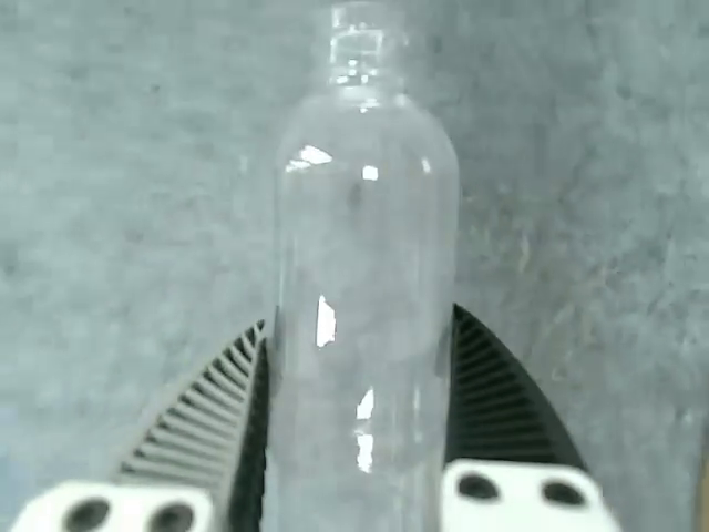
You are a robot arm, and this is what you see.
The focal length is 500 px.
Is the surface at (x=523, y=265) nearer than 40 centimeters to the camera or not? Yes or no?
yes

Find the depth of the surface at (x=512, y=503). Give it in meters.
about 0.073 meters

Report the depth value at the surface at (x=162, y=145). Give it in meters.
about 0.224 meters

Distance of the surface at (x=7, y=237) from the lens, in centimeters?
about 22.8 centimeters

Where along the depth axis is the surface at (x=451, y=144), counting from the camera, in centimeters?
about 21.2 centimeters

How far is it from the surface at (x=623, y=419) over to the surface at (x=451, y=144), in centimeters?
about 13.5 centimeters

